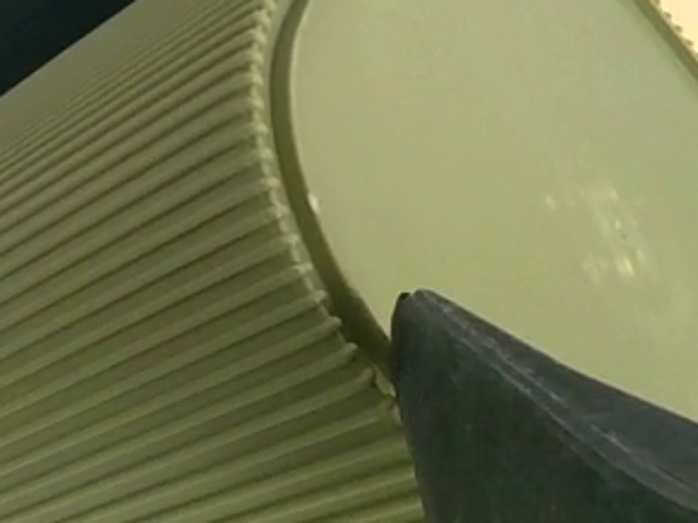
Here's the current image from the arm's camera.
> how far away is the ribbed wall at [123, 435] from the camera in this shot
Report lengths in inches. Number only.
7.0
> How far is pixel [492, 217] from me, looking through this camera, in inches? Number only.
8.2
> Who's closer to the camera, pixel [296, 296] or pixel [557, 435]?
pixel [557, 435]
